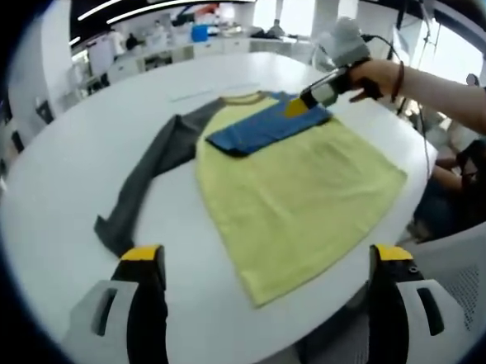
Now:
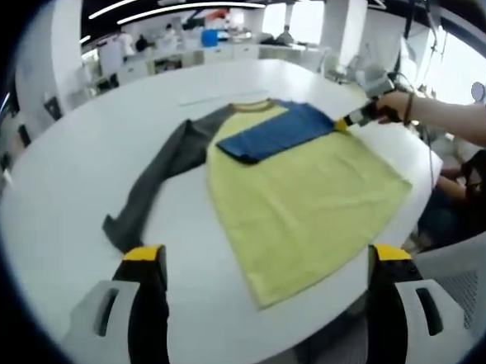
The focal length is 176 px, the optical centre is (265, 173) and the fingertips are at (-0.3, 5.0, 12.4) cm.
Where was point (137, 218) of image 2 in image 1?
[128, 218]
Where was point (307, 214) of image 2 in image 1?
[299, 207]
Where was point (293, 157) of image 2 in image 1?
[284, 149]
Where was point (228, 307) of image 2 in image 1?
[223, 306]
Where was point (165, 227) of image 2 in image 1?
[155, 226]
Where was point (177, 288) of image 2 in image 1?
[174, 287]
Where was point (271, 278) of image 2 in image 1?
[265, 275]
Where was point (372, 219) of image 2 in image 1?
[367, 212]
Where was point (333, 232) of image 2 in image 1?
[328, 225]
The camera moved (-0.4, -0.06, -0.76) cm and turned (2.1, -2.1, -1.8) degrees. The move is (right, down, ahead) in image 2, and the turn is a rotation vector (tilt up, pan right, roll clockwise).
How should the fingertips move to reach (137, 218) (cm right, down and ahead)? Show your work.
Same point in image 1: (128, 218)
Lens distortion: too large to triangulate
Depth by eye: about 19.0 cm
Right of the camera: about -17.8 cm
Down from the camera: about 6.2 cm
Offset = (right, down, depth) - fingertips = (-17.8, 6.2, 19.0) - (-0.3, 5.0, 12.4) = (-17.5, 1.2, 6.6) cm
Between the fingers? no
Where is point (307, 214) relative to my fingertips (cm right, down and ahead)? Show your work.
Same point in image 1: (299, 207)
Lens distortion: small
Corrected for the turn = (299, 207) rotated by (-2.1, 2.1, 1.8) degrees = (305, 215)
Disparity in x = 305 - 307 = -2 px, too small to triangulate
Depth by eye: about 23.1 cm
Right of the camera = (x - centre x) * depth / focal length = (307 - 265) * 23.1 / 176 = 5.5 cm
Down from the camera = (y - centre y) * depth / focal length = (214 - 173) * 23.1 / 176 = 5.4 cm
Offset = (right, down, depth) - fingertips = (5.5, 5.4, 23.1) - (-0.3, 5.0, 12.4) = (5.8, 0.4, 10.7) cm
Between the fingers? no
